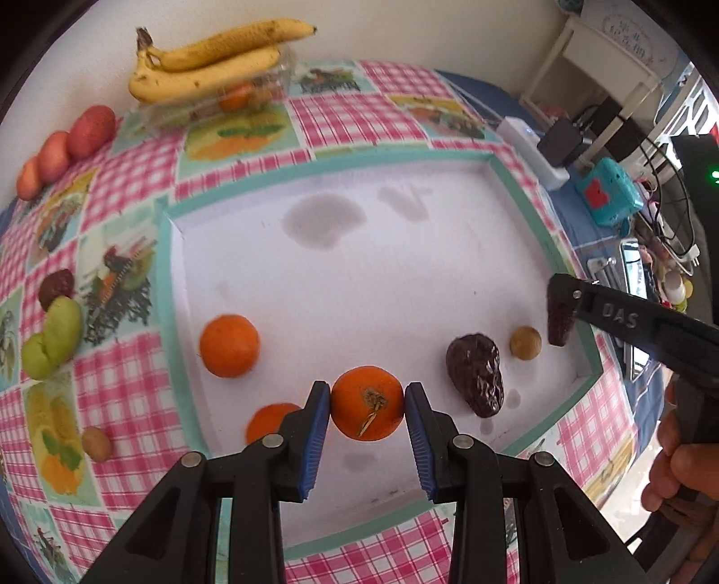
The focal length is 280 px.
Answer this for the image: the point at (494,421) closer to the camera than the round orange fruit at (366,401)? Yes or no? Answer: no
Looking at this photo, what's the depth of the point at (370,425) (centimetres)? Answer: Looks like 11.3 cm.
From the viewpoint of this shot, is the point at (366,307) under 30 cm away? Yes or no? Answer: yes
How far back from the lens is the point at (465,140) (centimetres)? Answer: It's about 25.0 cm away.
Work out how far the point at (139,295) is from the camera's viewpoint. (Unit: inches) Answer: Roughly 6.2 in.
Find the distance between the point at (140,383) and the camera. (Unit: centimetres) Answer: It's roughly 14.0 cm from the lens.
